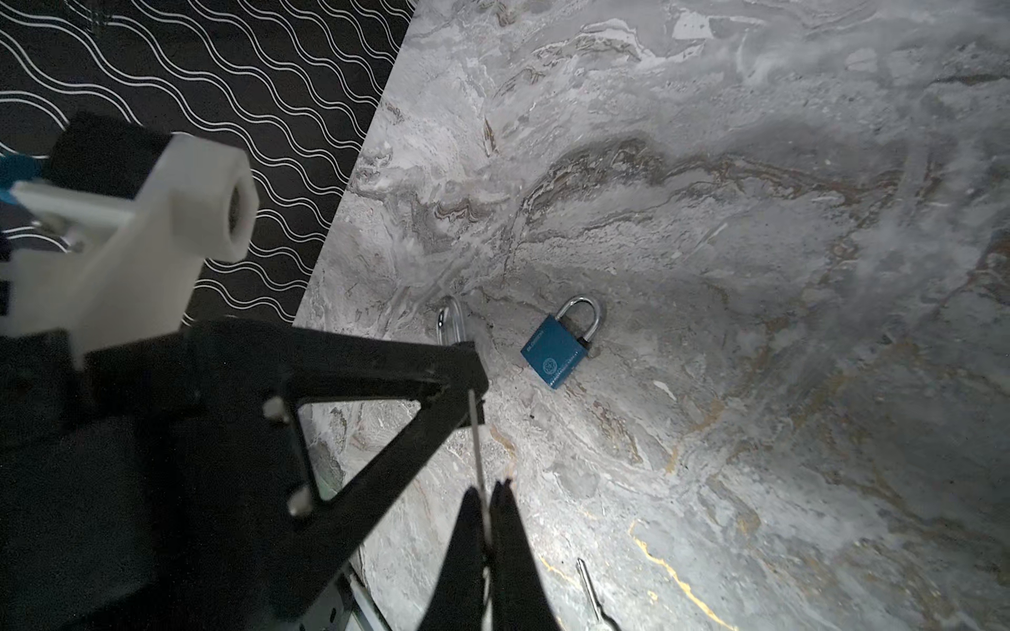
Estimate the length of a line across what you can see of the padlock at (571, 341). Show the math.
Real size ≈ 3.7 cm
Edge pixels: (545, 319), (586, 354)
Size in the image = sqrt((586 - 545)^2 + (354 - 319)^2) = 54 px
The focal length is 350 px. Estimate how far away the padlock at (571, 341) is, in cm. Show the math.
Distance from the camera = focal length * real size / size in the image = 350 * 3.7 / 54 = 24.0 cm
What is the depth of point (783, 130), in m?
0.20
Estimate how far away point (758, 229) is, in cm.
19.8
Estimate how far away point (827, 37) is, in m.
0.20
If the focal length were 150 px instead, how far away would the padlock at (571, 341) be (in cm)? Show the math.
Distance from the camera = focal length * real size / size in the image = 150 * 3.7 / 54 = 10.3 cm
